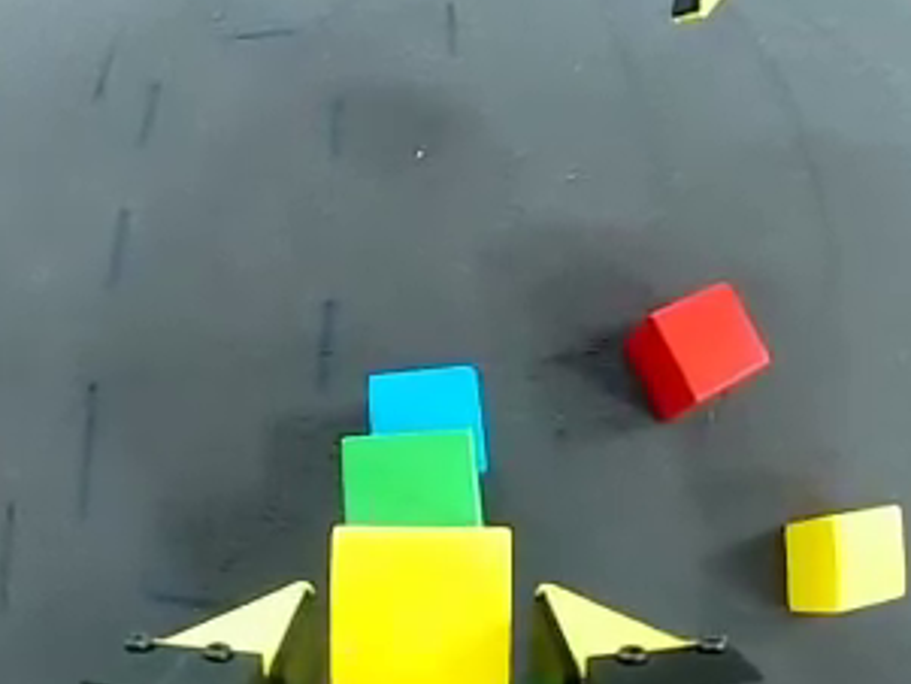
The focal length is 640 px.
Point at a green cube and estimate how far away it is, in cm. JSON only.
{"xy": [416, 476], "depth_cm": 13.7}
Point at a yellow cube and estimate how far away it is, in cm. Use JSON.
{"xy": [425, 594], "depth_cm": 10.5}
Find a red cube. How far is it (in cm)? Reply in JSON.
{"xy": [700, 346], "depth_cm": 17.7}
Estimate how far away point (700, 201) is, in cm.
22.7
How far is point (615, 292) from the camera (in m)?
0.21
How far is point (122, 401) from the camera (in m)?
0.20
